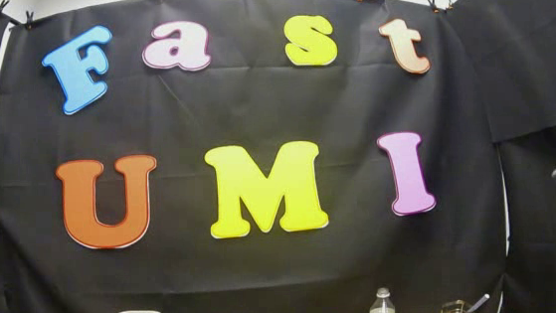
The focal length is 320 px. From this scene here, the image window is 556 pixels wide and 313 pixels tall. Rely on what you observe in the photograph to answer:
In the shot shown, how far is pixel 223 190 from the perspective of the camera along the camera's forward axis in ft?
2.90

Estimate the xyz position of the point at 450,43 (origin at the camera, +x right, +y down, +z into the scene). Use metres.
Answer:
(0.721, -0.550, 1.107)

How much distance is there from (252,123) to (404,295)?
2.509 feet

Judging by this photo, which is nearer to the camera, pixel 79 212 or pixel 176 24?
pixel 79 212

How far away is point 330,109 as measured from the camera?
1.02 meters

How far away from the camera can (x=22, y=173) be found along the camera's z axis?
744mm

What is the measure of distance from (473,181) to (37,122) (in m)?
1.47

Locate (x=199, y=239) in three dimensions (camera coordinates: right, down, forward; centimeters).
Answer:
(-21.5, 26.0, 82.8)

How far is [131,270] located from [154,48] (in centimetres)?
82.8

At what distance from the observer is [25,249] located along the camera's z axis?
673mm

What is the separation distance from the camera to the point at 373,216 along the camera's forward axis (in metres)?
0.92

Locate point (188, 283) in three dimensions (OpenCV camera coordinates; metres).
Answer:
(-0.242, 0.395, 0.782)

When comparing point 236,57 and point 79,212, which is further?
point 236,57

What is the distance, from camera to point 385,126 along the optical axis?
3.313 ft

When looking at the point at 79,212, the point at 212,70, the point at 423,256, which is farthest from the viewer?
the point at 212,70

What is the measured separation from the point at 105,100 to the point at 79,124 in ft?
0.40

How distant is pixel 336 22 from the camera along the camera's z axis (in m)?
1.14

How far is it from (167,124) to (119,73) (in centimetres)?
28.7

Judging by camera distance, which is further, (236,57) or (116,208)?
(236,57)

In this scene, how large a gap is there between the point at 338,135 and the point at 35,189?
3.149 feet

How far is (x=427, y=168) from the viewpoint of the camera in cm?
96.1

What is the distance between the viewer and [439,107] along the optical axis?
39.65 inches

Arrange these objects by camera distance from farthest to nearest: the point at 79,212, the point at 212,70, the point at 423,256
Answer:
the point at 212,70, the point at 423,256, the point at 79,212
